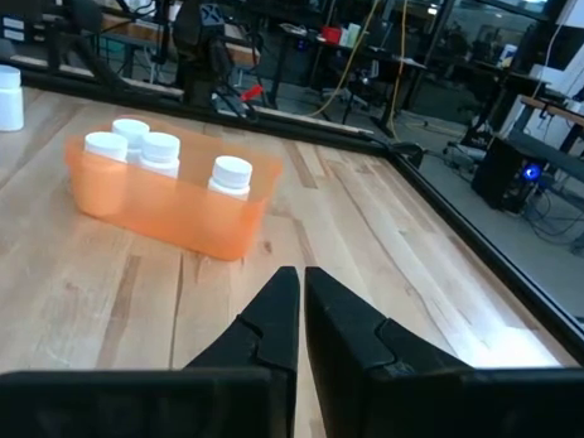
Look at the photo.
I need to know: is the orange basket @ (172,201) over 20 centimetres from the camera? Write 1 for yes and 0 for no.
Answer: 1
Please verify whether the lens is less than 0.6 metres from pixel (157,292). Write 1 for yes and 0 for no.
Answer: 1
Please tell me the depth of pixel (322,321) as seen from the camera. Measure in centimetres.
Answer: Somewhere near 8.5 centimetres.
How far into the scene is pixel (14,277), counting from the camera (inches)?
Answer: It's 11.2 inches away.
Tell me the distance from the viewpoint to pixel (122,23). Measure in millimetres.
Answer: 1480 millimetres.
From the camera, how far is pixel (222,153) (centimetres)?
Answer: Roughly 42.3 centimetres from the viewpoint.
